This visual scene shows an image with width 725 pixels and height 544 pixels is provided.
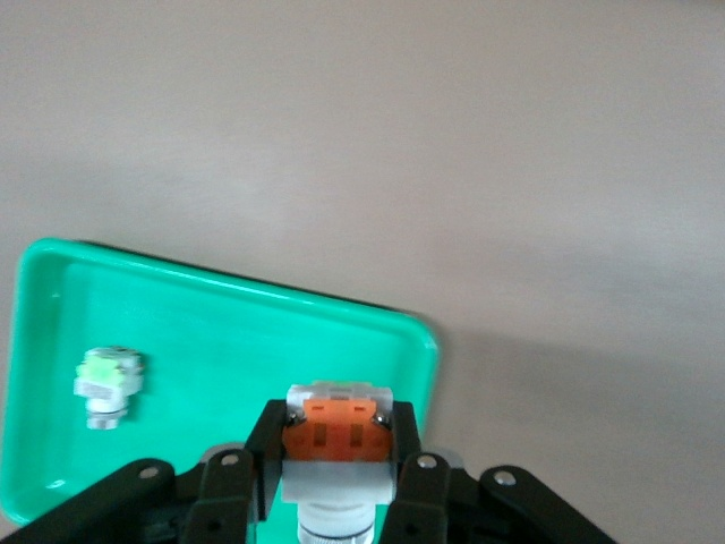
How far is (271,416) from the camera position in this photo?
0.478 ft

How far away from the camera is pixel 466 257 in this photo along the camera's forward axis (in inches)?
13.13

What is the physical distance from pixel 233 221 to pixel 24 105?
0.652 feet

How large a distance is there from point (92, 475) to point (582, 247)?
1.498 feet

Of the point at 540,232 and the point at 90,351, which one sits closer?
the point at 540,232

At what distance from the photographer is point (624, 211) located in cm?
31.8

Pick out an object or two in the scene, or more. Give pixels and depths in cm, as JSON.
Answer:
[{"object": "green tray", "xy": [225, 340], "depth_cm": 36.0}]

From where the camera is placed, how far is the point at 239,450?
12.4cm

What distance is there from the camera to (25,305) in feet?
1.153

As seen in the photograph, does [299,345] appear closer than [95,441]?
Yes

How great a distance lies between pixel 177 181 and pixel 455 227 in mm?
223

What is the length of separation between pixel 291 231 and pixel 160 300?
126 mm

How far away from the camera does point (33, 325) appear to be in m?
0.360

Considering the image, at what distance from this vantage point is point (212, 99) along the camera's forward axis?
0.340 meters

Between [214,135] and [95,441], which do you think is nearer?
[214,135]

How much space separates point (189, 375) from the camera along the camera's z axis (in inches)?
14.46

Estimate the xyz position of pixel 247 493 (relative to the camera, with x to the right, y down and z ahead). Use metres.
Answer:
(-0.028, 0.052, 0.104)

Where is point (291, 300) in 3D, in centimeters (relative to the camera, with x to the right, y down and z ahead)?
(-5.5, 1.8, 32.6)
